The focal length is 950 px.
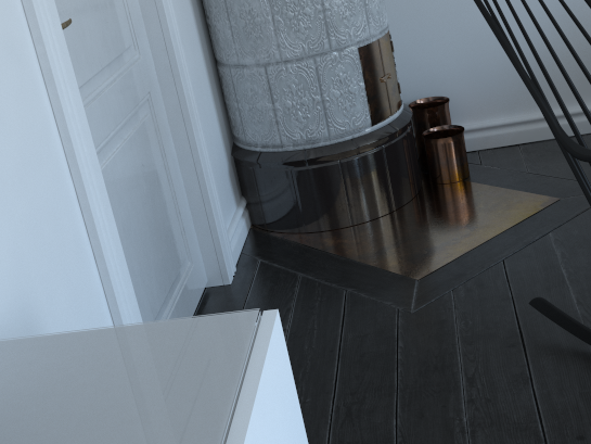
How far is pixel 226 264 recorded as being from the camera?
3414 mm

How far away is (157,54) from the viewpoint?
314 cm

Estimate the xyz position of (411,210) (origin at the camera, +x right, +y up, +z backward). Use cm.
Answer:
(45, 5, -375)

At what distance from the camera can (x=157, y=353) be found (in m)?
10.7

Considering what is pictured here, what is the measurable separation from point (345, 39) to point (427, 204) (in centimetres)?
74

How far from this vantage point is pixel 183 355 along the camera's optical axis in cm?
1065

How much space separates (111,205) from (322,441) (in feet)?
2.73

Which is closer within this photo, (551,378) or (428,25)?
(551,378)

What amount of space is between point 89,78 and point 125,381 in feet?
27.3

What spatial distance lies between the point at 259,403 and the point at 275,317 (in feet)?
0.70

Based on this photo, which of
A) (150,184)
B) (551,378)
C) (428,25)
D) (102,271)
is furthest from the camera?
(428,25)

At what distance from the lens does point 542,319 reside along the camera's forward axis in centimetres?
281

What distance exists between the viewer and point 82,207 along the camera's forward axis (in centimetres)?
222

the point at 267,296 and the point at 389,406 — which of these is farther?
the point at 267,296

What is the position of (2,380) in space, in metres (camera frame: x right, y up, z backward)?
(-3.20, -1.73, -10.34)

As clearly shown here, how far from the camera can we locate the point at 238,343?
35.1 ft

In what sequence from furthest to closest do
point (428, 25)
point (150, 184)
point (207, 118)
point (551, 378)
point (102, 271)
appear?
1. point (428, 25)
2. point (207, 118)
3. point (150, 184)
4. point (551, 378)
5. point (102, 271)

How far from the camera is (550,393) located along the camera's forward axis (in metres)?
2.47

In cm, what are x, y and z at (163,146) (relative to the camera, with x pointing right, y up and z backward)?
(-44, 25, -313)

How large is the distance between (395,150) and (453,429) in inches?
60.8

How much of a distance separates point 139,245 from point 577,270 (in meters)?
1.36

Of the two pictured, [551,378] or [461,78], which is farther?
[461,78]

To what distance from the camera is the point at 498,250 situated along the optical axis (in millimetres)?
3283
